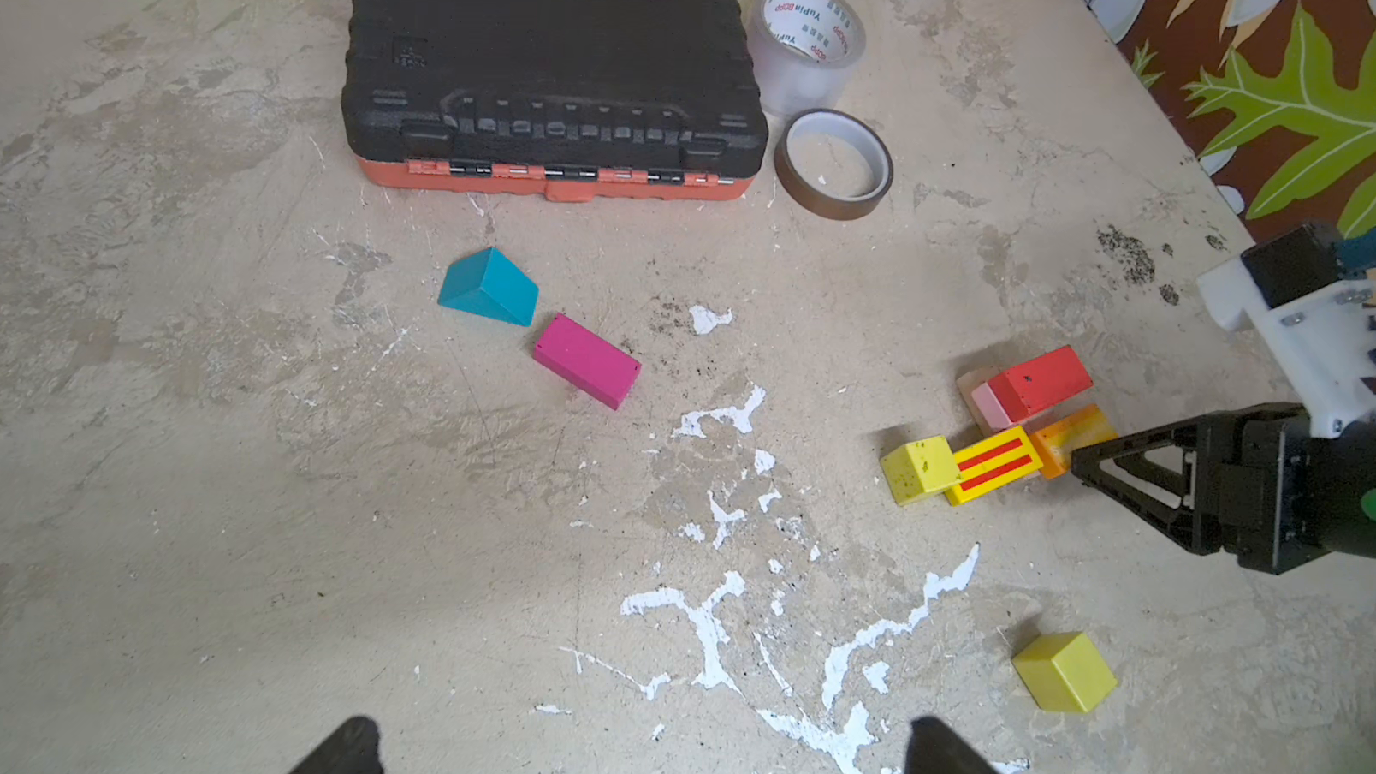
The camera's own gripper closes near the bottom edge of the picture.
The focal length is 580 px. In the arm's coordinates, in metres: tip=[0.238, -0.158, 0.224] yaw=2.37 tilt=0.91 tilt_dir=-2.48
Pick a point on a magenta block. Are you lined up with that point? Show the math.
Magenta block: pixel (570, 349)
Where the gripper would land if it went straight down: (561, 729)
Offset right in the picture ≈ -0.007 m
Offset up in the picture ≈ 0.190 m
Picture right, in the arm's axes = (cos(yaw), sin(yaw)) = (cos(2.37), sin(2.37)) = (-0.717, 0.697)
Picture up, in the arm's axes = (-sin(yaw), cos(yaw)) = (-0.697, -0.717)
Move = offset right * picture right + offset up * picture up = -0.007 * (-0.717, 0.697) + 0.190 * (-0.697, -0.717) = (-0.127, -0.141) m
New position = tip + move = (0.238, -0.158) + (-0.127, -0.141) = (0.111, -0.299) m
Distance to move = sqrt((-0.127)^2 + (-0.141)^2) = 0.190 m
Lined up (within 0.02 m)? 0.190 >= 0.02, so no
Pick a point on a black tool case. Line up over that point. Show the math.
Black tool case: pixel (524, 63)
Where the gripper would land if it went straight down: (561, 729)
Offset right in the picture ≈ -0.047 m
Offset up in the picture ≈ 0.351 m
Picture right, in the arm's axes = (cos(yaw), sin(yaw)) = (cos(2.37), sin(2.37)) = (-0.717, 0.697)
Picture up, in the arm's axes = (-sin(yaw), cos(yaw)) = (-0.697, -0.717)
Move = offset right * picture right + offset up * picture up = -0.047 * (-0.717, 0.697) + 0.351 * (-0.697, -0.717) = (-0.211, -0.284) m
New position = tip + move = (0.238, -0.158) + (-0.211, -0.284) = (0.027, -0.442) m
Distance to move = sqrt((-0.211)^2 + (-0.284)^2) = 0.354 m
Lined up before the move (within 0.02 m)? 0.354 >= 0.02, so no
